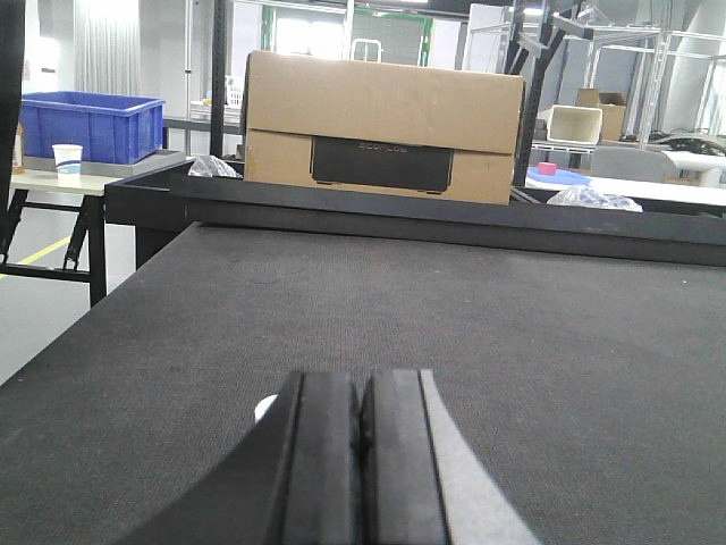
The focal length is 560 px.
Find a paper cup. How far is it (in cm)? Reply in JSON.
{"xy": [67, 159], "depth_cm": 142.2}
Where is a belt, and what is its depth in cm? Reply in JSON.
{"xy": [454, 319], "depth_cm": 63.8}
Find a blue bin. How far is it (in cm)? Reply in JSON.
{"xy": [92, 124], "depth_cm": 149.9}
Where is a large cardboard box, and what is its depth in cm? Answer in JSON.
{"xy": [380, 126], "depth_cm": 93.3}
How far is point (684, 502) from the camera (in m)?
0.36
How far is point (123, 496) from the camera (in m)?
0.33
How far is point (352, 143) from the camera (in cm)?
94.3
